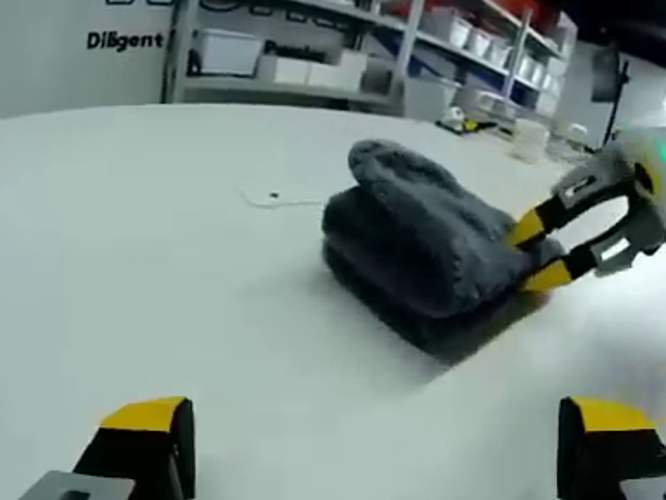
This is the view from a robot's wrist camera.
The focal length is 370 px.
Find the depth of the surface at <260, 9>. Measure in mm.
2212 mm

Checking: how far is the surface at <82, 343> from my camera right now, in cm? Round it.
17 cm

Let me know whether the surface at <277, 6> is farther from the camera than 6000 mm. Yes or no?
No

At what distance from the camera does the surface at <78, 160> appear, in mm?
396 mm

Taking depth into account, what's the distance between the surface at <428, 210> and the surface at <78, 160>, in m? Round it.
0.45 m

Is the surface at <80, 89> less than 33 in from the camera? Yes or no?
No

